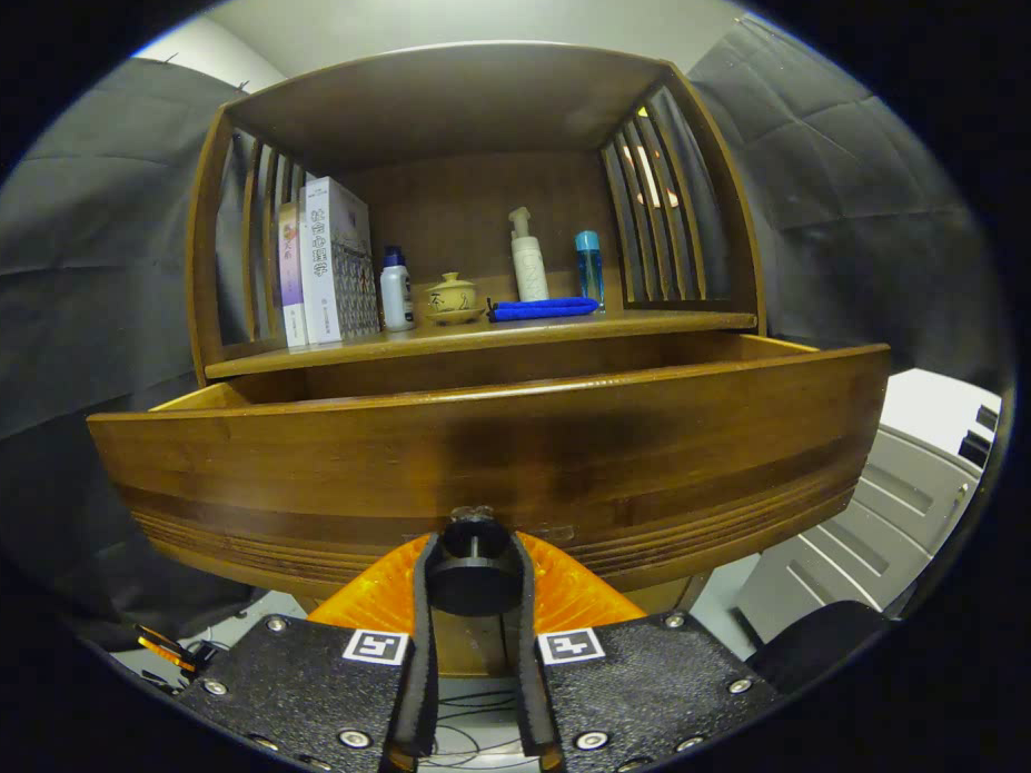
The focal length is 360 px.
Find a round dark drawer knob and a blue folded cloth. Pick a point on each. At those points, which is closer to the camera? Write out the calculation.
Round dark drawer knob: at (473, 573), depth ≈ 10.8 cm
Blue folded cloth: at (544, 308), depth ≈ 44.5 cm
Comparison: 10.8 < 44.5
Answer: round dark drawer knob
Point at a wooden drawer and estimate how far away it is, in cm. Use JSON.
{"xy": [486, 461], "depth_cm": 14.3}
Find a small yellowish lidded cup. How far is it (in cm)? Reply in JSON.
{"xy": [450, 297], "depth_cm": 48.8}
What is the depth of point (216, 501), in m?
0.156
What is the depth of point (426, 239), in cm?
58.1
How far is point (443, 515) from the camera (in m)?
0.150
